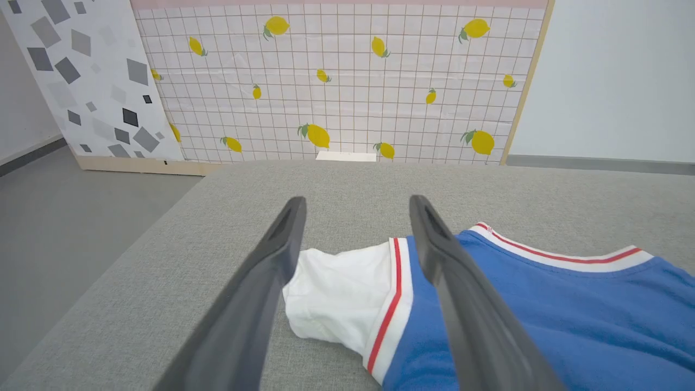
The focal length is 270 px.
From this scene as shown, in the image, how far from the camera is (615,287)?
0.230m

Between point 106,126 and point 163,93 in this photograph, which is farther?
point 106,126

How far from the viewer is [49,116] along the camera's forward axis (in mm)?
1269

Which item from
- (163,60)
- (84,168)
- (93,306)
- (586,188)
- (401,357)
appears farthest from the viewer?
(84,168)

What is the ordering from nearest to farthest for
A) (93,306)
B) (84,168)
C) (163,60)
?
(93,306)
(163,60)
(84,168)

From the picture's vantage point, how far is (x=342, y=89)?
2.738ft

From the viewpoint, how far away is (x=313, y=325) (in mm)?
201

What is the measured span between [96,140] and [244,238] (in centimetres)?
116.0

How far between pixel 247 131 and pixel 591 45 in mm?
1195

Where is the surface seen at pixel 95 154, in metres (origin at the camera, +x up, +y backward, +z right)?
(0.131, -1.068, -1.034)

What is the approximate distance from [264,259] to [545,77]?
117.3 centimetres

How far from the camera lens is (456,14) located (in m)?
0.699

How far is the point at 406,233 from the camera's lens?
299 millimetres

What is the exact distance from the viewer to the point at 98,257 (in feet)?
2.397

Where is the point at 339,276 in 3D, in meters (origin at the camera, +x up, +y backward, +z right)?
(-0.075, -0.222, -0.006)

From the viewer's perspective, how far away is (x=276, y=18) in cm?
74.5

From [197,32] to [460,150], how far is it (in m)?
0.905

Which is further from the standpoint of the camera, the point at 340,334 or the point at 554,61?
the point at 554,61

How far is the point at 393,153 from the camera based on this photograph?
0.932 metres

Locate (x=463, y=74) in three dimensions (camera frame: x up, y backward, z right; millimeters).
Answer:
(327, -775, 344)

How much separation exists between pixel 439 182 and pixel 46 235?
116.9 cm

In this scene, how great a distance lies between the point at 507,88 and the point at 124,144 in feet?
4.516
